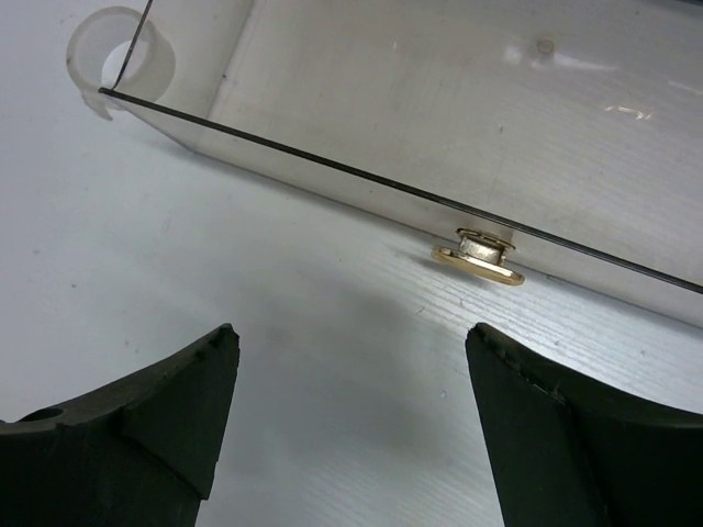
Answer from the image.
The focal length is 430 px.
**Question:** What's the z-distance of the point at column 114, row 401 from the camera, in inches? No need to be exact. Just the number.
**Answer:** 3

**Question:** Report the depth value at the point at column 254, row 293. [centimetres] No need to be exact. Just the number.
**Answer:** 22

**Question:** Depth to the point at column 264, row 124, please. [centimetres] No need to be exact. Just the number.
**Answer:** 23

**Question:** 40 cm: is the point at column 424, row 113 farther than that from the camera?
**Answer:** no

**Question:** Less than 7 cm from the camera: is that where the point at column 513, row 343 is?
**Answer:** no

